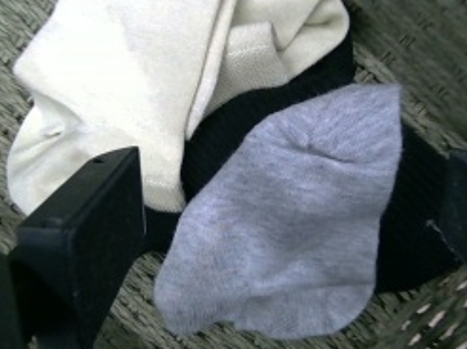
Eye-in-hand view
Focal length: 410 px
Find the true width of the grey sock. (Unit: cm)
5.9 centimetres
